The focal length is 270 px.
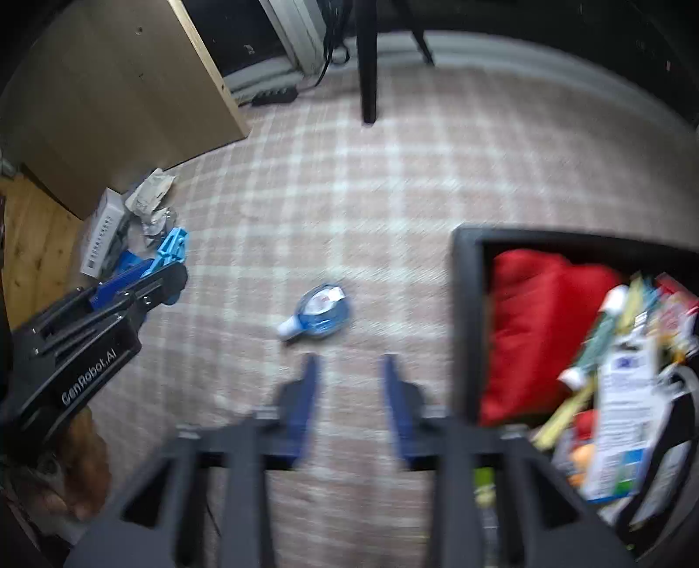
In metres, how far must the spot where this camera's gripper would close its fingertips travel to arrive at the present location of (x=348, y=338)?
0.063

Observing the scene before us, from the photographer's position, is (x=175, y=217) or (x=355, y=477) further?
(x=175, y=217)

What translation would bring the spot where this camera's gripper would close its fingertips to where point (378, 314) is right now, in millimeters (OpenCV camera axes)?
(20, -20, 62)

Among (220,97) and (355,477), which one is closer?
(355,477)

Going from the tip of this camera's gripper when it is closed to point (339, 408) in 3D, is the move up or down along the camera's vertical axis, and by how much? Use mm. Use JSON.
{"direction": "down", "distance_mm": 48}

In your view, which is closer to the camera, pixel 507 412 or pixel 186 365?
pixel 507 412

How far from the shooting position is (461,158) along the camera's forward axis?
0.199 meters

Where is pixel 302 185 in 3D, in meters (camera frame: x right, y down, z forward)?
(-0.044, -0.099, 0.235)

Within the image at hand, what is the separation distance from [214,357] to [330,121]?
265mm

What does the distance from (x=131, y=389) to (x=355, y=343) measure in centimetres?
28.8

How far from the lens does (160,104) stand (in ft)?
0.654

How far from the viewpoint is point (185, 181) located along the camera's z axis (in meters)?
0.283

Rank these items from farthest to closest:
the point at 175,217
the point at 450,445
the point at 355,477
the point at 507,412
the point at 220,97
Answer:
the point at 175,217, the point at 220,97, the point at 355,477, the point at 507,412, the point at 450,445

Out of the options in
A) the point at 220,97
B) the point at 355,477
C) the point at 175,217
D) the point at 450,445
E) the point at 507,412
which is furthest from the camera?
the point at 175,217

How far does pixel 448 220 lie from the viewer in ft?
0.630

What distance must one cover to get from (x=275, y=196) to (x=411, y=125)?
0.498ft

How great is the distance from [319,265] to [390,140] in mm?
138

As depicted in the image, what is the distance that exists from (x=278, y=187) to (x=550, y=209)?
0.828 ft

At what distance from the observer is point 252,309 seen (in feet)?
0.713

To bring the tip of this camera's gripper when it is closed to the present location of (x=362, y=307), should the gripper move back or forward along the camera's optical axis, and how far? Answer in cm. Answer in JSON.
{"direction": "forward", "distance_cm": 6.6}

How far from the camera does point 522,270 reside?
12.6 cm

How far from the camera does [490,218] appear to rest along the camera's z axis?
18.6 cm

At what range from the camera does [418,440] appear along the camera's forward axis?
0.070m

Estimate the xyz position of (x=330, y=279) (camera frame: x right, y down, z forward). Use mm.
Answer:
(-14, -9, 206)

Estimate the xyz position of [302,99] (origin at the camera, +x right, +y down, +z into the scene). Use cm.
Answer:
(-5.7, -23.7, 26.8)

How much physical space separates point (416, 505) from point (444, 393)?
96 mm

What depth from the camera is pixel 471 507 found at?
0.041 meters
